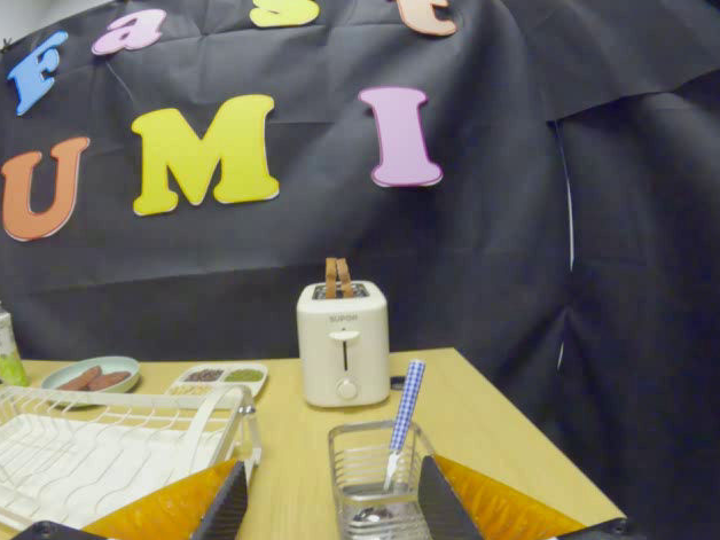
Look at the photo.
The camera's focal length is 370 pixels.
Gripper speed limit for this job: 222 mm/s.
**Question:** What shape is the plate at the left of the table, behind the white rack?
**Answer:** Round

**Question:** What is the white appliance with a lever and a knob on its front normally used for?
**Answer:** Toasting bread

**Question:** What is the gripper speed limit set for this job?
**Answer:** 222 mm/s

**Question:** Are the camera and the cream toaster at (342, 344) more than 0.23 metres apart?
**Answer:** yes

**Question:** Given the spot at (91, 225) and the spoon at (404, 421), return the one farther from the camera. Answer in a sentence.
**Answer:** Ranking the spot at (91, 225) and the spoon at (404, 421) by depth, the farther comes out as the spot at (91, 225).

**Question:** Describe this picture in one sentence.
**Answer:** A gripper with orange fingers reaches over a light wooden table holding kitchen things, including a toaster with bread in it, a wire basket and a dish rack, in front of a black cloth with colourful letters.

